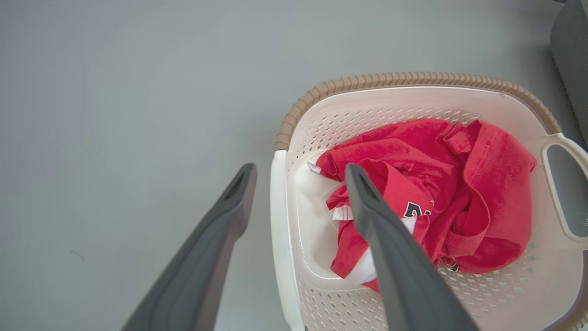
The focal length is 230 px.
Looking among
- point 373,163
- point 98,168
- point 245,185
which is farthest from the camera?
point 98,168

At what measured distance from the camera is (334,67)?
346mm

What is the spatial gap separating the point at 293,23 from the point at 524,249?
1.332ft

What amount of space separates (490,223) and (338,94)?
0.622 ft

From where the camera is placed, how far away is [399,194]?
0.206m

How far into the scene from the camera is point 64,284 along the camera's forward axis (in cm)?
22.7

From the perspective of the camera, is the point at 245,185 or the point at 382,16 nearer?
the point at 245,185

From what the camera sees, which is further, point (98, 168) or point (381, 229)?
point (98, 168)

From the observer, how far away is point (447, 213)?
220 millimetres

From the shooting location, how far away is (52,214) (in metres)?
0.239

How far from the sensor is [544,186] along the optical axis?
0.672 feet

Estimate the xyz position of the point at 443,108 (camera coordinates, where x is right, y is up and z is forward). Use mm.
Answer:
(156, 52, 229)

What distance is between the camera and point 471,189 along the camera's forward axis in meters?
0.207

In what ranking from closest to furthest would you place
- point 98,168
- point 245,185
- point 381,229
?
point 381,229 < point 245,185 < point 98,168

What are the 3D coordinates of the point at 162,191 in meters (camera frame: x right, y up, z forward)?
(-0.154, -0.039, 0.266)

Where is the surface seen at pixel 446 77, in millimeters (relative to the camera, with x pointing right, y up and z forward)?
(138, 73, 198)

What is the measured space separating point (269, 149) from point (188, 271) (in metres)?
0.244

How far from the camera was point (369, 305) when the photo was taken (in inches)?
8.88

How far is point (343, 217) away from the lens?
230 mm

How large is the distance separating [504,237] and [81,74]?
50.9cm

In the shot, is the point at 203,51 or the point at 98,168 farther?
the point at 203,51

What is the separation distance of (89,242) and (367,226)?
304mm

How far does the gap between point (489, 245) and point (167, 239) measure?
34.0 centimetres
